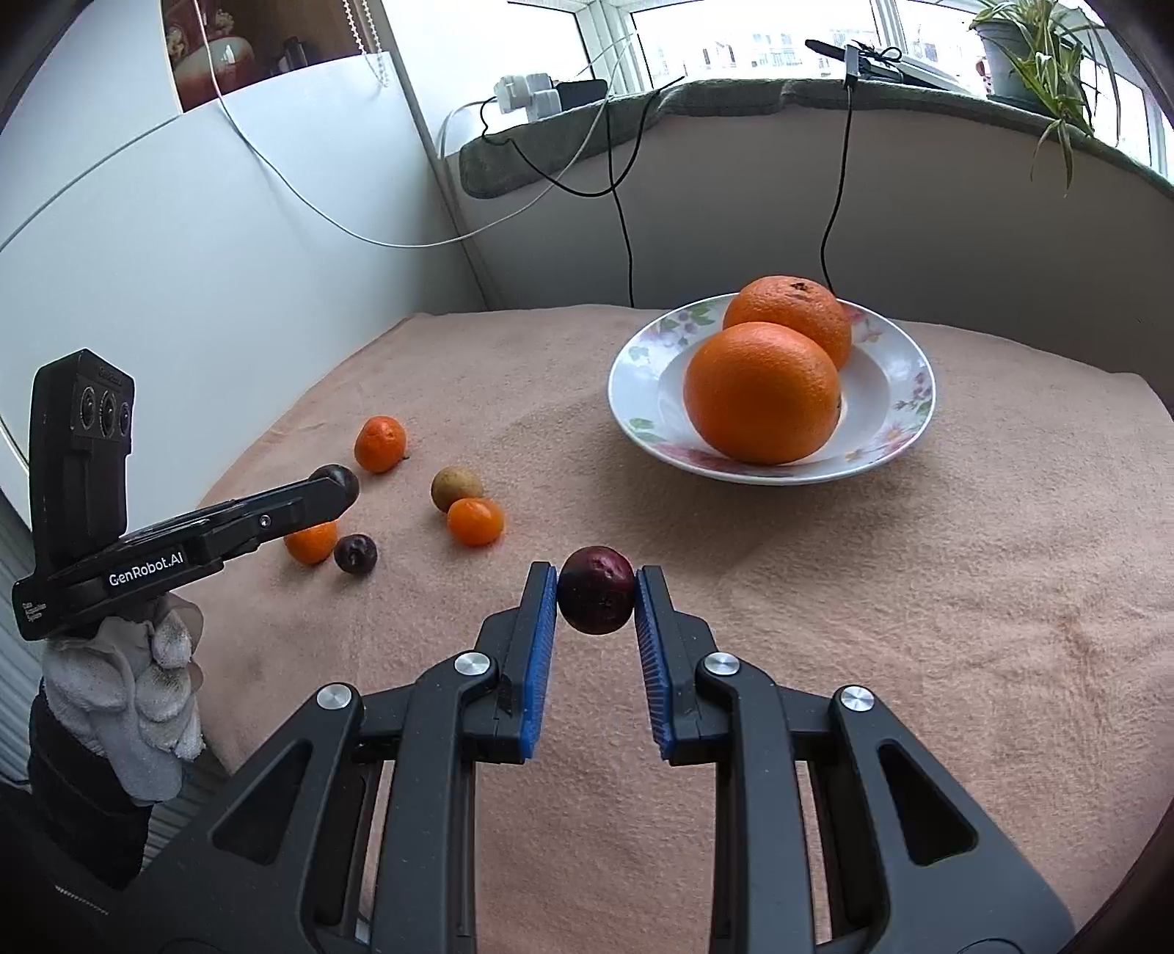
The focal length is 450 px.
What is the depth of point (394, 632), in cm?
19.5
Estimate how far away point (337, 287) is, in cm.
45.4
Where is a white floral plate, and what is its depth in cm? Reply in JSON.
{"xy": [886, 379], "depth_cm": 20.9}
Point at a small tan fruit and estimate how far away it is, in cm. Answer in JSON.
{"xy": [454, 485], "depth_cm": 23.7}
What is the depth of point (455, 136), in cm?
51.0
